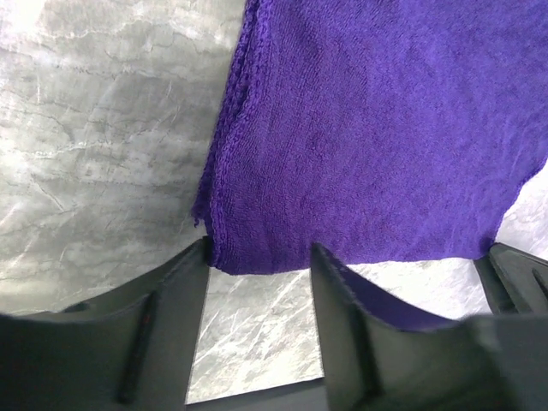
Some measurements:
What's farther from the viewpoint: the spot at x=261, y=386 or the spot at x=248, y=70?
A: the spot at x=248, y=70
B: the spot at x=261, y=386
B
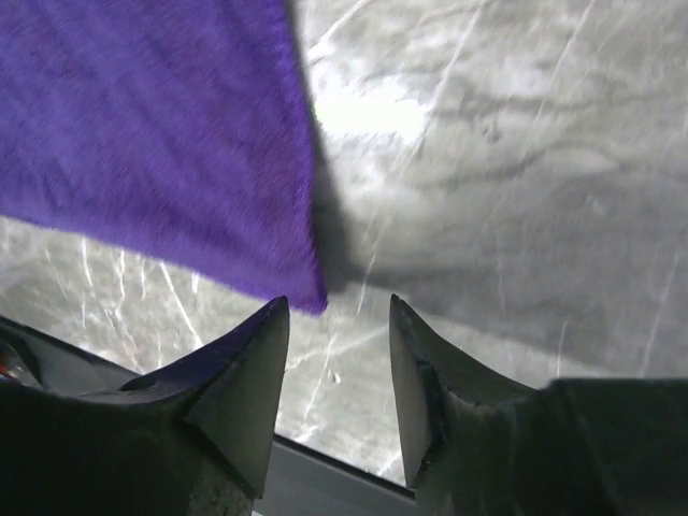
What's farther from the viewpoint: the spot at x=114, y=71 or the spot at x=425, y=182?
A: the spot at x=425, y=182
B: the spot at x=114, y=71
B
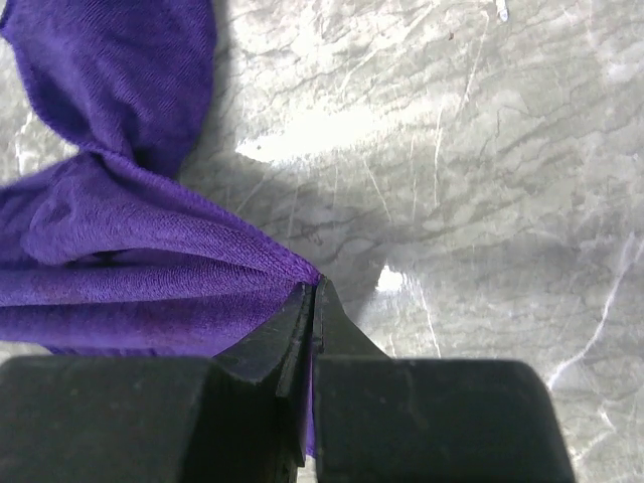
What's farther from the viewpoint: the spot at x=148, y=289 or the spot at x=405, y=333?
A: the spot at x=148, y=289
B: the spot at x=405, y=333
B
